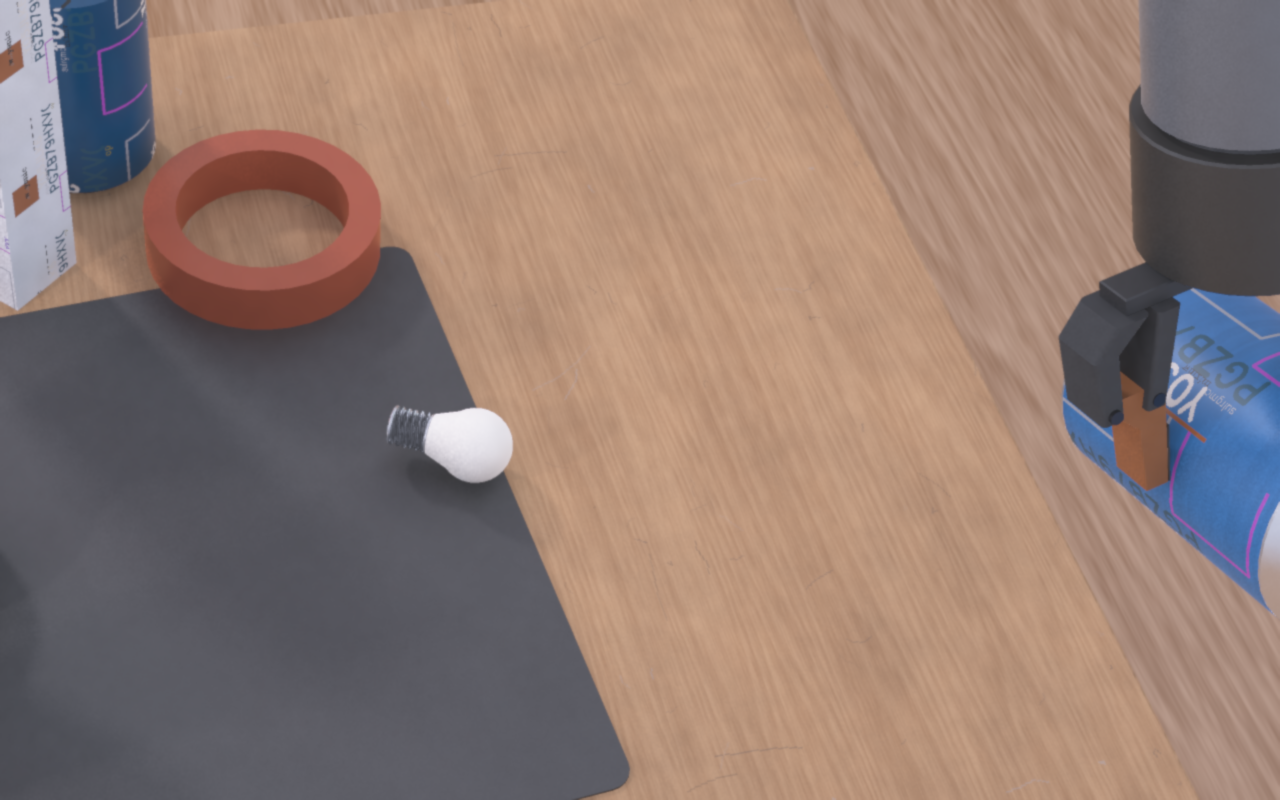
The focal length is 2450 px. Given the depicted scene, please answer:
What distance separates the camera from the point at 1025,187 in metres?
2.398

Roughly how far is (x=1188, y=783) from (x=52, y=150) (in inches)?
20.84

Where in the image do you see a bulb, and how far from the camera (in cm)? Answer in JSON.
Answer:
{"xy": [455, 440], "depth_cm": 99.6}

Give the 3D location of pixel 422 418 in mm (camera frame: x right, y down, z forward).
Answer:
(-90, 8, 1010)

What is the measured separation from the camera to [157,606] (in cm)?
95.7

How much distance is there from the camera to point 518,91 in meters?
1.190

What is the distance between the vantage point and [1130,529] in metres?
2.107

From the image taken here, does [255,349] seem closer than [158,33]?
Yes

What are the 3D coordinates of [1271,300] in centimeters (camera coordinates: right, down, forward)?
(59.9, -9.4, 232.0)

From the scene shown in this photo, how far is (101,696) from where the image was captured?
3.038 ft

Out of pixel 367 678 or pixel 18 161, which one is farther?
pixel 18 161

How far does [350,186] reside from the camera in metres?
1.096

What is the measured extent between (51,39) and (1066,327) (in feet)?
1.542

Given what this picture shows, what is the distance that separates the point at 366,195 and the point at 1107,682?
0.388m

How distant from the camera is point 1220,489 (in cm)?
72.7

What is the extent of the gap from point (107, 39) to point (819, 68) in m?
0.363

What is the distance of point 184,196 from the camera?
3.583 ft

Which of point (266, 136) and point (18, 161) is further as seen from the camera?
point (266, 136)
